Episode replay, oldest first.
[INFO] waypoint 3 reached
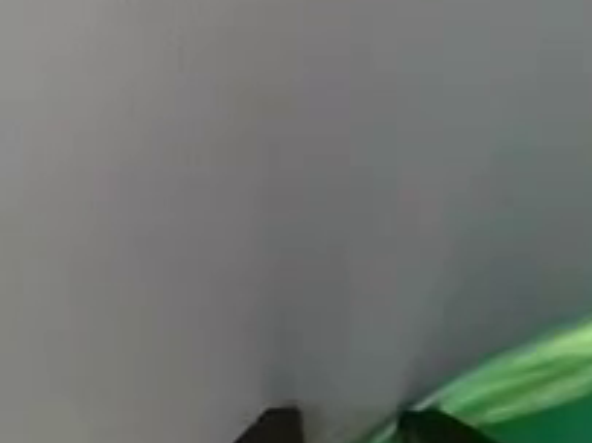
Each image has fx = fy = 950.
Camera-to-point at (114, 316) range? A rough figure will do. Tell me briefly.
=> I'd say 10 centimetres.
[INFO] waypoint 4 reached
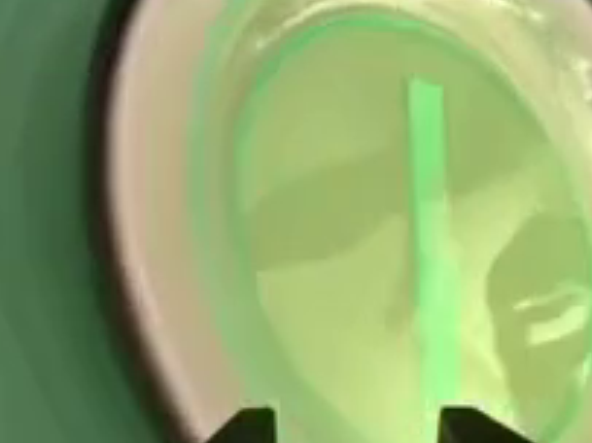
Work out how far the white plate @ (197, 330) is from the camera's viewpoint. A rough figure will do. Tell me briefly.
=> The white plate @ (197, 330) sits about 17 centimetres away.
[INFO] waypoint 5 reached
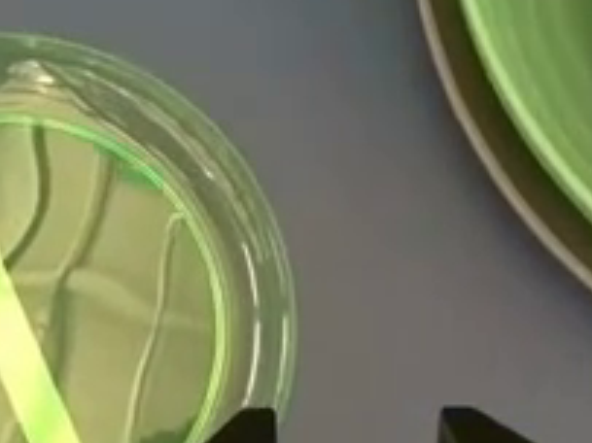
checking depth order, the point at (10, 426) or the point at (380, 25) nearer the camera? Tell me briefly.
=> The point at (10, 426) is in front.
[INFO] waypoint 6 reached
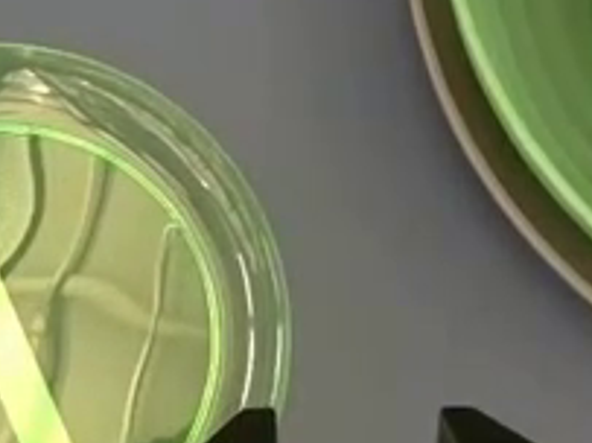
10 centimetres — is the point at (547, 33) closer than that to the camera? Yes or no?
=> no
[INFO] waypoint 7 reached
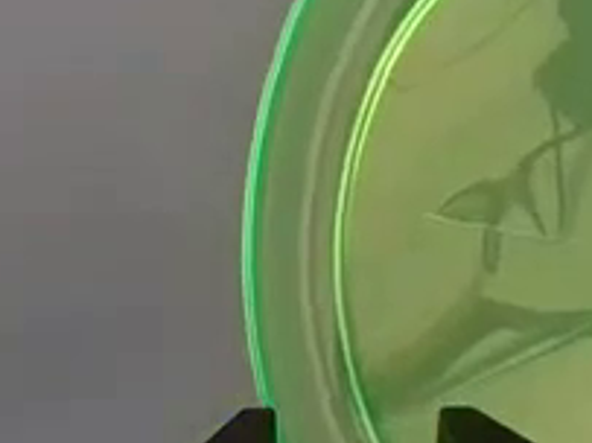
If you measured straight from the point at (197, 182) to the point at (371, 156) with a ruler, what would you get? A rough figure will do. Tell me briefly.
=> Around 3 centimetres, point to point.
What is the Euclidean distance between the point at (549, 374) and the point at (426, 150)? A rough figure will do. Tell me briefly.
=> ~4 centimetres
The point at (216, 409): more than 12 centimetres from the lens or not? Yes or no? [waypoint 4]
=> yes
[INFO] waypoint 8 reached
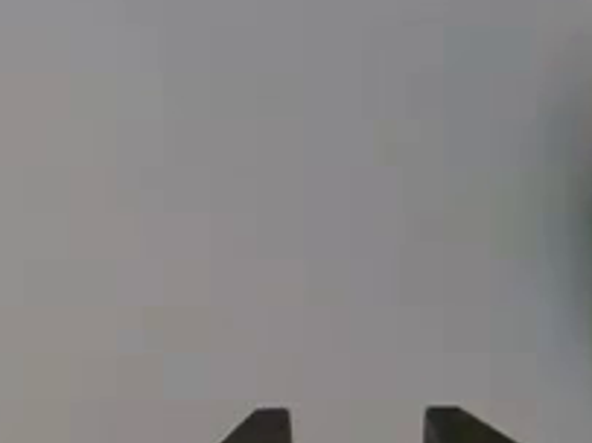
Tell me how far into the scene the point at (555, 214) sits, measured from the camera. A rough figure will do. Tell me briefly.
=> Maybe 33 centimetres.
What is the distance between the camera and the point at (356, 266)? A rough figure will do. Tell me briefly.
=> It's about 27 centimetres away.
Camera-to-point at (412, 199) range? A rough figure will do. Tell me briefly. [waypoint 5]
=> The camera is 26 centimetres from the point at (412, 199).
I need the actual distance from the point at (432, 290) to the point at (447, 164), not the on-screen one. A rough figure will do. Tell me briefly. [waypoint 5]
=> 4 centimetres or so.
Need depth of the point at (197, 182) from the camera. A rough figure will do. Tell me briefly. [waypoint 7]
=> It's about 12 centimetres away.
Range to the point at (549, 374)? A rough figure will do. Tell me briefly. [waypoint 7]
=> Close to 14 centimetres.
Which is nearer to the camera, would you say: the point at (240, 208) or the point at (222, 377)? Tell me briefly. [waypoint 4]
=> The point at (222, 377).
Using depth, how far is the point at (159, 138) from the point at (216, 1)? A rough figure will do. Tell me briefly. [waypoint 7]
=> 2 centimetres
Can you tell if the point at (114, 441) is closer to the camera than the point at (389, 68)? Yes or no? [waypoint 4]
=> yes
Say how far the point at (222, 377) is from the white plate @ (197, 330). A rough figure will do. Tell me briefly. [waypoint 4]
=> Roughly 1 centimetre.
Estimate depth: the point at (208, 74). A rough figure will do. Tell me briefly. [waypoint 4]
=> It's roughly 20 centimetres from the lens.
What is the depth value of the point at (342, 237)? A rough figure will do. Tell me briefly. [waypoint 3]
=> The camera is 10 centimetres from the point at (342, 237).
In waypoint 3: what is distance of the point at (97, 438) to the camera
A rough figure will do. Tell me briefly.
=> It's roughly 11 centimetres from the lens.
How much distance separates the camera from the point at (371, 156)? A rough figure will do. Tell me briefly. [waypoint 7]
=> 14 centimetres.
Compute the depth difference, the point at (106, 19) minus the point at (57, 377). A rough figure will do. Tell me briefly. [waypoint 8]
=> 7 centimetres more distance.
